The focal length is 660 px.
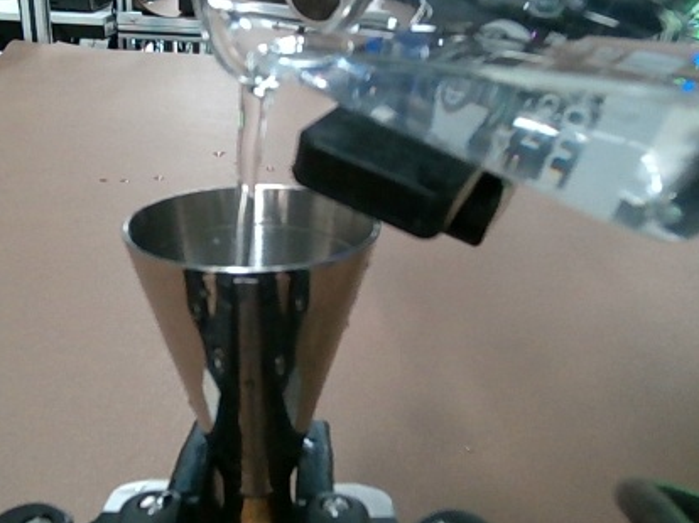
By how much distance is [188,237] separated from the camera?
13.2 cm

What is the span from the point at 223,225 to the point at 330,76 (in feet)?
0.126

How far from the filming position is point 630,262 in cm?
51.9

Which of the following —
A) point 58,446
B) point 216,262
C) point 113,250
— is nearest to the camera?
point 216,262

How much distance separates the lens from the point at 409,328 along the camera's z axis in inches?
15.72

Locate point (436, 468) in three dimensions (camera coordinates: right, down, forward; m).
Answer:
(0.038, 0.091, 0.296)

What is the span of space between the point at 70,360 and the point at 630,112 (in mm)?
310

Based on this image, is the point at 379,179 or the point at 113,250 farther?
the point at 113,250

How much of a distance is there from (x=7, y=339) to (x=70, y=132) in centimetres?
41.1

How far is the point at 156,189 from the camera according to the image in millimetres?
565

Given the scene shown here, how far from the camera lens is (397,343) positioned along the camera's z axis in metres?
0.383

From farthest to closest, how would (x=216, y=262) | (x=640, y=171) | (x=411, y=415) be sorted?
(x=411, y=415)
(x=216, y=262)
(x=640, y=171)

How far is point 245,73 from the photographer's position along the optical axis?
4.91 inches

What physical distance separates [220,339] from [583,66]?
7.4 centimetres

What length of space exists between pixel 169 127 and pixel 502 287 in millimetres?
453

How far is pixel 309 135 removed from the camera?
5.15 inches

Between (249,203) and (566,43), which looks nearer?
(566,43)

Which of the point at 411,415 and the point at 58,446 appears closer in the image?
the point at 58,446

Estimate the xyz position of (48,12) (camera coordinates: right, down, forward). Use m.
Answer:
(-0.545, -0.451, 1.124)

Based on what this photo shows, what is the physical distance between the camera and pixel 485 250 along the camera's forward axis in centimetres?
51.4

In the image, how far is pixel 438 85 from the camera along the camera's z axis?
0.114 meters

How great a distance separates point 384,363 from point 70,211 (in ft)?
0.962

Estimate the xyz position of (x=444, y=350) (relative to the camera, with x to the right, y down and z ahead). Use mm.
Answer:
(54, 50, 382)
